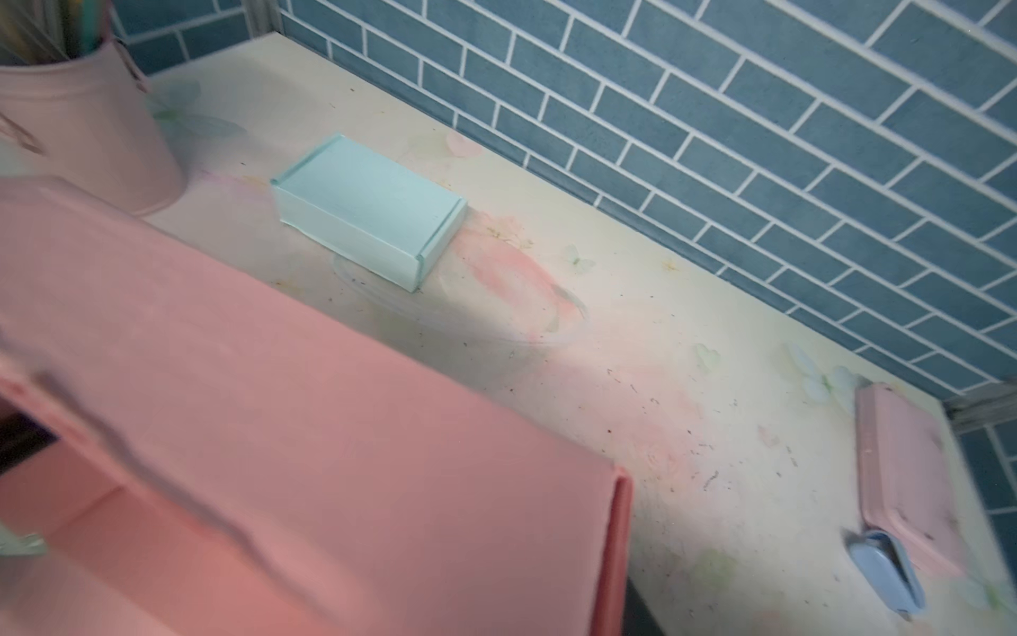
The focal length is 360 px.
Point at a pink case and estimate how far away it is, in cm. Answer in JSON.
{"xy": [906, 491], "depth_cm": 38.7}
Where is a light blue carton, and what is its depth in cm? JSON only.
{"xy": [358, 202], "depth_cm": 34.9}
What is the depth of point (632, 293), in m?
0.463
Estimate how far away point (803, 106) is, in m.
0.394
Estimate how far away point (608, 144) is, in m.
0.497
